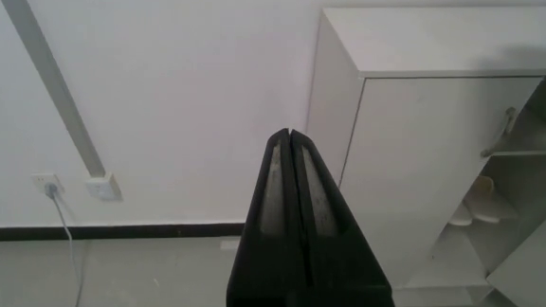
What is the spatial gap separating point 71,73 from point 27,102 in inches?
5.71

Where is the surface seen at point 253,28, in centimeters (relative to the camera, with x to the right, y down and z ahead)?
(-3.8, -24.0, 59.5)

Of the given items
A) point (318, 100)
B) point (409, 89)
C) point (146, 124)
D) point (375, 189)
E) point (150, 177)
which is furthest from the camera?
point (150, 177)

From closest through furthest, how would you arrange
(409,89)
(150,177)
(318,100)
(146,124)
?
(409,89), (318,100), (146,124), (150,177)

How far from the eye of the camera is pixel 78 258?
3.191 ft

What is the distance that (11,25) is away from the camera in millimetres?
556

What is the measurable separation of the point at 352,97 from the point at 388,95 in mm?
45

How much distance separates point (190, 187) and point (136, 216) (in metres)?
0.229

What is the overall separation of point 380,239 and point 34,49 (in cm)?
76.5

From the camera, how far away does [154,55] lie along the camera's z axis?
615mm

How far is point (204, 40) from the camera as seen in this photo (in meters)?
0.602

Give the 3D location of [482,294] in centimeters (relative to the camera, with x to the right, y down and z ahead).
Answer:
(57.5, 38.6, 85.6)

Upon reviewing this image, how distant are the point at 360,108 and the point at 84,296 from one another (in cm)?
96.3

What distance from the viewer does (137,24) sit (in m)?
0.573

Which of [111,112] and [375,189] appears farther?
[111,112]

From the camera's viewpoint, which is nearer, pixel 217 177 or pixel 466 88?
pixel 466 88

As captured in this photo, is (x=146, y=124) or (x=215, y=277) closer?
(x=146, y=124)

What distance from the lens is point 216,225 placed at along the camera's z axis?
3.304ft

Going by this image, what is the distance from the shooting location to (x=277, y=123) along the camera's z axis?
74.4cm

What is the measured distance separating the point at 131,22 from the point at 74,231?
0.761 meters

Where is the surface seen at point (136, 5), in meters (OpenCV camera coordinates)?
(-0.248, -0.269, 0.550)

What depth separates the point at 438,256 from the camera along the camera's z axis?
0.871m

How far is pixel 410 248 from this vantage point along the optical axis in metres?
0.661
